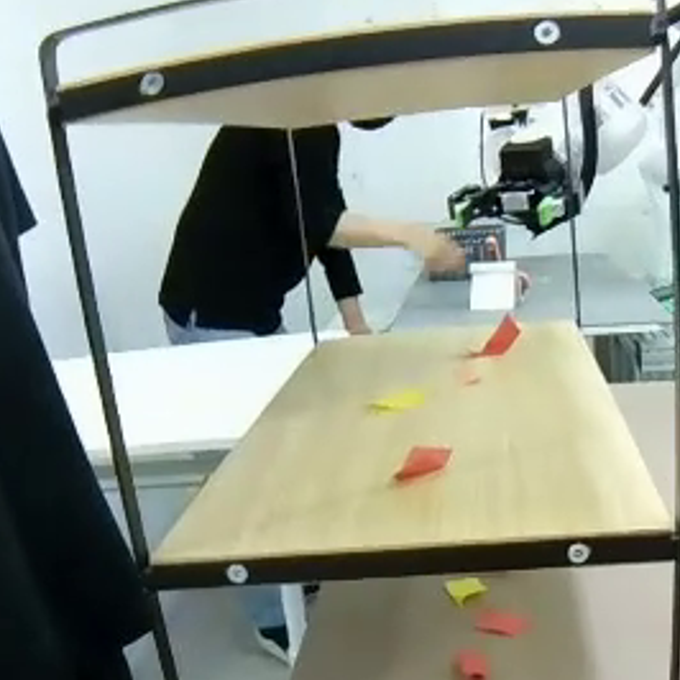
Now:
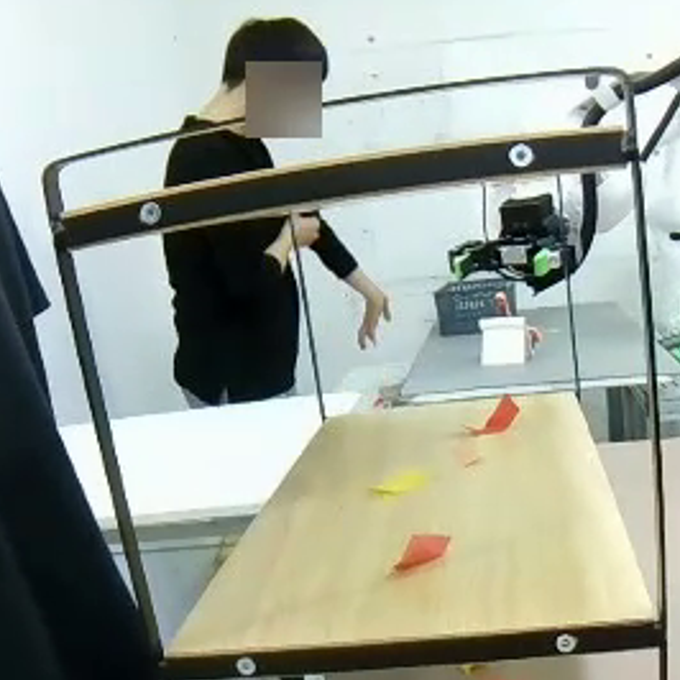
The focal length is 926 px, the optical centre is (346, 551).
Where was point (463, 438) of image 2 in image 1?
[462, 359]
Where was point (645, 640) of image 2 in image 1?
[661, 552]
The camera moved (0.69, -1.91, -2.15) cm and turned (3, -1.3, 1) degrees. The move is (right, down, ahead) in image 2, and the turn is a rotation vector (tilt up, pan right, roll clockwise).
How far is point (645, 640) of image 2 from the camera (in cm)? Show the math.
Same point in image 1: (661, 552)
Lens distortion: too large to triangulate
Estimated depth: about 34.0 cm
